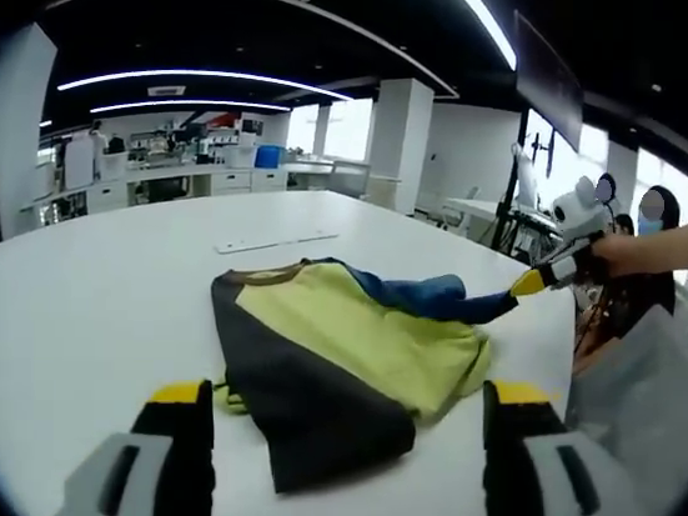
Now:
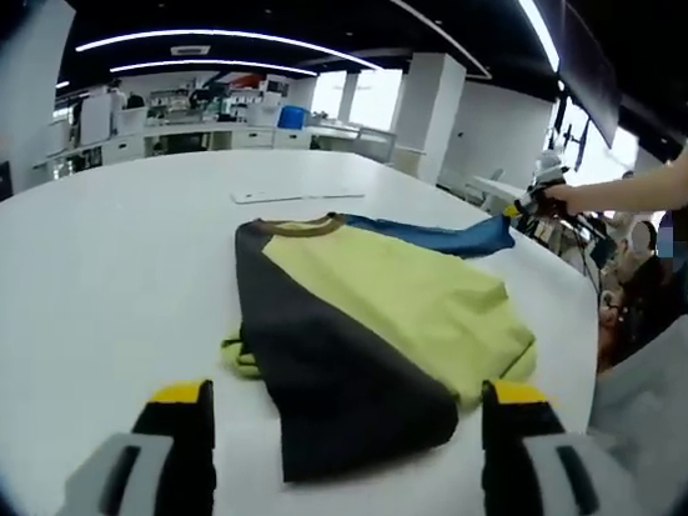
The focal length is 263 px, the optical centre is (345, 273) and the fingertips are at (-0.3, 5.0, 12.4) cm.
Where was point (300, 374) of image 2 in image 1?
[280, 405]
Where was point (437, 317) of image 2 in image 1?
[396, 346]
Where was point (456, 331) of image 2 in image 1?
[413, 356]
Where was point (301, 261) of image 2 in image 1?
[270, 308]
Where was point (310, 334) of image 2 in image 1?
[284, 372]
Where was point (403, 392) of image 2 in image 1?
[364, 413]
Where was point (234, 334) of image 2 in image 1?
[220, 378]
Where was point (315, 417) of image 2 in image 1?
[297, 439]
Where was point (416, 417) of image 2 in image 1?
[380, 433]
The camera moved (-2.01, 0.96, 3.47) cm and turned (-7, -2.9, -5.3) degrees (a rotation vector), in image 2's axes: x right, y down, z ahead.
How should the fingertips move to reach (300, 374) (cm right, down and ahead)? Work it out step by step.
Same point in image 1: (280, 405)
Lens distortion: too large to triangulate
Estimated depth: about 15.5 cm
Right of the camera: about -2.8 cm
Down from the camera: about 6.3 cm
From the fingertips = (right, down, depth) - fingertips = (-2.8, 6.3, 15.5) - (-0.3, 5.0, 12.4) = (-2.5, 1.3, 3.1) cm
Between the fingers? no
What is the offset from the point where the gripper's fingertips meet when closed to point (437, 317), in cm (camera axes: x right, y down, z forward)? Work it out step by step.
Same point in image 1: (396, 346)
Lens distortion: too large to triangulate
Estimated depth: about 24.0 cm
Right of the camera: about 8.9 cm
Down from the camera: about 4.2 cm
From the fingertips = (right, down, depth) - fingertips = (8.9, 4.2, 24.0) - (-0.3, 5.0, 12.4) = (9.2, -0.8, 11.6) cm
Between the fingers? no
